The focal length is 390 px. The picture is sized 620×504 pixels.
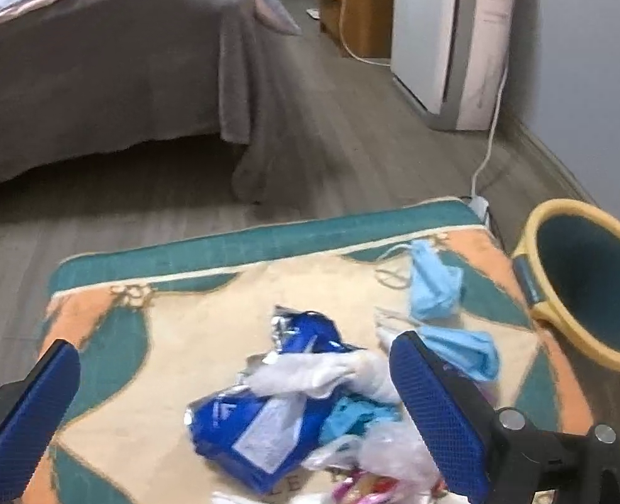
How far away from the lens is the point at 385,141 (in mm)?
1028

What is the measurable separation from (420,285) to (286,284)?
13.3cm

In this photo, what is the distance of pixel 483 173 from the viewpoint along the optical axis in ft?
3.120

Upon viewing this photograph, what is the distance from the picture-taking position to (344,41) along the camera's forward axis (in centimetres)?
148.4

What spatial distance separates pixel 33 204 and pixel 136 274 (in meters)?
0.673

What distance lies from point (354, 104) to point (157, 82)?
2.330 ft

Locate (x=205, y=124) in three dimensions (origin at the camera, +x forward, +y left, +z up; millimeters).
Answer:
(710, 199, 251)

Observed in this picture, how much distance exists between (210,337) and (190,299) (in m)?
0.046

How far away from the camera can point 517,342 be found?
0.336 metres

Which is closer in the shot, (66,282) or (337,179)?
(66,282)

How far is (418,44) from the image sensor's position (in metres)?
1.032

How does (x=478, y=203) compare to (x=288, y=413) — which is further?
(x=478, y=203)

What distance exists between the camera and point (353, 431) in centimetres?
24.3

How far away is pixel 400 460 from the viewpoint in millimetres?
214

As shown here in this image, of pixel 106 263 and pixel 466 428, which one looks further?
pixel 106 263

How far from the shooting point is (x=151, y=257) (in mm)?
386

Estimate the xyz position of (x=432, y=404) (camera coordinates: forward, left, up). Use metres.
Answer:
(0.090, -0.032, -0.038)
